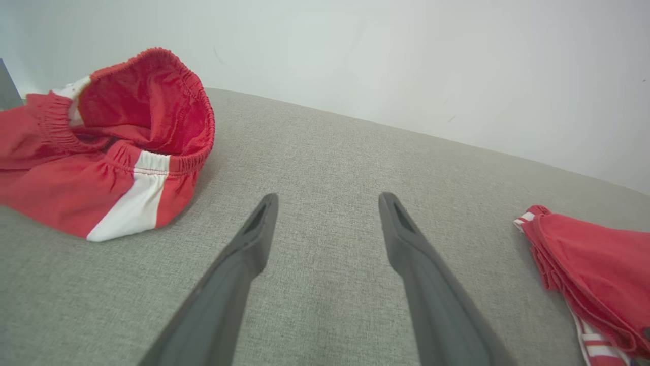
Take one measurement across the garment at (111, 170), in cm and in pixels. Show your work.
True size ~ 11.3 cm
Opposite edges: (78, 81), (134, 232)
Apparent size = sqrt((134 - 78)**2 + (232 - 81)**2) = 161 px
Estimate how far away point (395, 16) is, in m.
0.494
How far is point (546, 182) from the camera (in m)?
0.374
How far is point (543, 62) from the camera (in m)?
0.510
